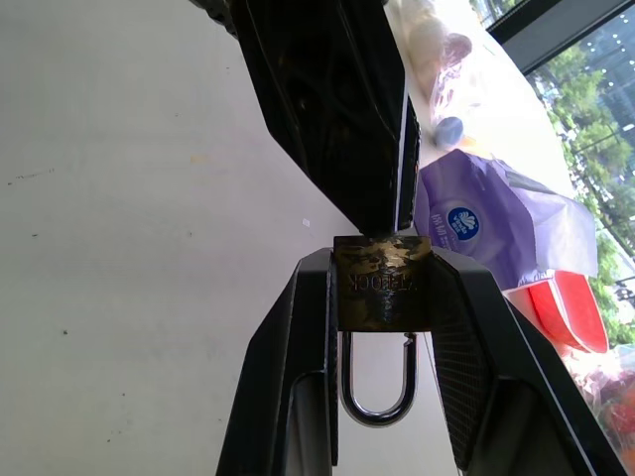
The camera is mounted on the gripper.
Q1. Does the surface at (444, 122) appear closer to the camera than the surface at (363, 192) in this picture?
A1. No

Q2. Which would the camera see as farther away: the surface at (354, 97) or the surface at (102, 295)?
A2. The surface at (102, 295)

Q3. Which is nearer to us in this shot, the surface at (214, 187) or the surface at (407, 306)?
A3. The surface at (407, 306)

